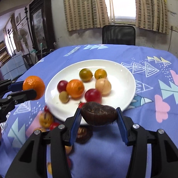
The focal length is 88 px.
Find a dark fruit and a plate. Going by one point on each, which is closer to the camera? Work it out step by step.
Dark fruit: pixel (99, 113), depth ≈ 9.9 cm
Plate: pixel (121, 82), depth ≈ 25.3 cm
Depths: 9.9 < 25.3
Closer to the camera: dark fruit
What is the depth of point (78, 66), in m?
0.32
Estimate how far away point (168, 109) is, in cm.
17.0
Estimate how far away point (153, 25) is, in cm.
71.6
